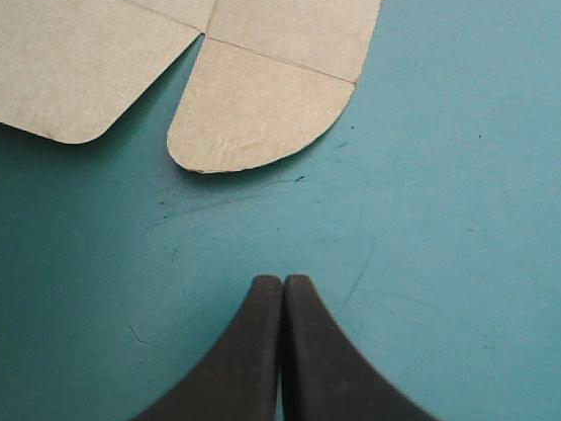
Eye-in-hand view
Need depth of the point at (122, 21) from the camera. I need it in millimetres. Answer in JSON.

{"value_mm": 230}

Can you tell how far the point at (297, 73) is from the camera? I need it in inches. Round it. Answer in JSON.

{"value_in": 9}

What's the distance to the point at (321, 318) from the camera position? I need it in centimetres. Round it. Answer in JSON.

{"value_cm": 10}

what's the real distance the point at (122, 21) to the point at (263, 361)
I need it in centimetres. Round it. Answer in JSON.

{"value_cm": 20}

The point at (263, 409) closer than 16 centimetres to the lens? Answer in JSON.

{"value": true}

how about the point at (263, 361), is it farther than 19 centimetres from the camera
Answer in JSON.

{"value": false}

